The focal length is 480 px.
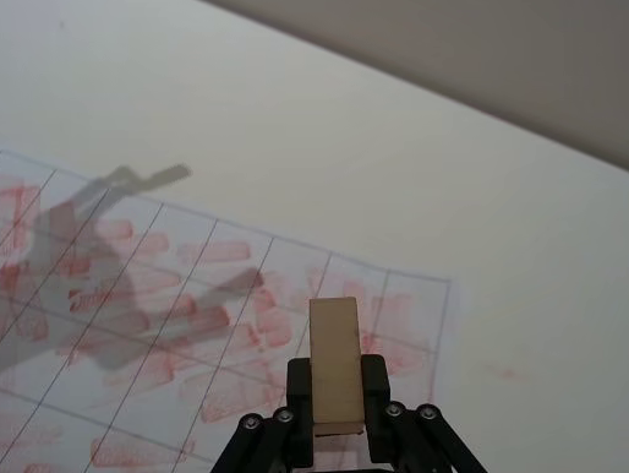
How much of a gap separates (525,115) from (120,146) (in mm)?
266

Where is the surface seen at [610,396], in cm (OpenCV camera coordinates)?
(14.3, 7.7, 22.6)

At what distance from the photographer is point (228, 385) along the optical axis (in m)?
0.216

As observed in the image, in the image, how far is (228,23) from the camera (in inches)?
13.86

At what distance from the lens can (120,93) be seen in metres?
0.308

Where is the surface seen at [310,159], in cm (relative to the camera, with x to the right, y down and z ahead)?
(-0.2, -4.6, 29.0)

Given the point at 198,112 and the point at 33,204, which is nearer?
the point at 33,204

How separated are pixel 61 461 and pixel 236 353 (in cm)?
8.1

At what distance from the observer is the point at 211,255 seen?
0.830 feet

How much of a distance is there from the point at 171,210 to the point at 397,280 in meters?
0.128

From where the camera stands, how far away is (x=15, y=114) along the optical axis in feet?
0.962

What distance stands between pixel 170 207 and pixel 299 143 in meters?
0.086

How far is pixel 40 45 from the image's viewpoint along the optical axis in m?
0.325

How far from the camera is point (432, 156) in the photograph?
298mm

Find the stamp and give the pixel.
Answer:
(335,351)

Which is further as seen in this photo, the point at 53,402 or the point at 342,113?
the point at 342,113

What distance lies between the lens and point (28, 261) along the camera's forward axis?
242mm

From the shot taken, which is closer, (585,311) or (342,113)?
(585,311)
